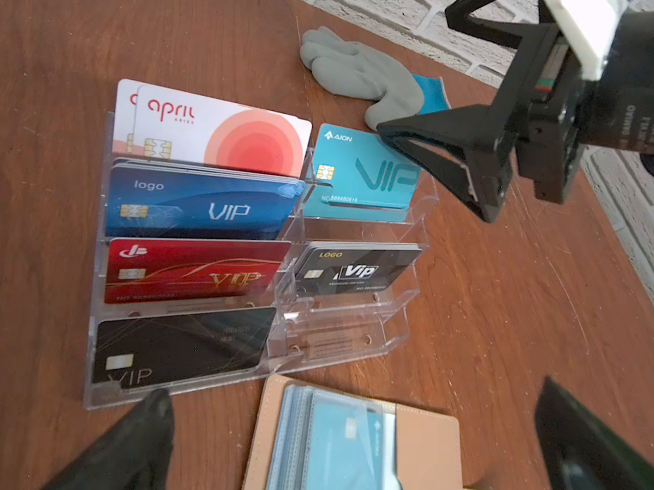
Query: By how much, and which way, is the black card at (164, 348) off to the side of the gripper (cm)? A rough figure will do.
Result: Left by 10cm
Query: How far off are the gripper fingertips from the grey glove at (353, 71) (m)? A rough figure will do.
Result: 0.38m
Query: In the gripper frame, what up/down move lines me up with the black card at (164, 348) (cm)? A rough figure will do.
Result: Down by 7cm
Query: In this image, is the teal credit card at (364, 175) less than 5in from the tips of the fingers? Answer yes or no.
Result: No
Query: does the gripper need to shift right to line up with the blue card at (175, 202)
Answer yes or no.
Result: No
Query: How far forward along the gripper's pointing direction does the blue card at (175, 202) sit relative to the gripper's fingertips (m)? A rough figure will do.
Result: 0.10m
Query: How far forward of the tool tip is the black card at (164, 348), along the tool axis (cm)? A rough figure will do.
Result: 8cm
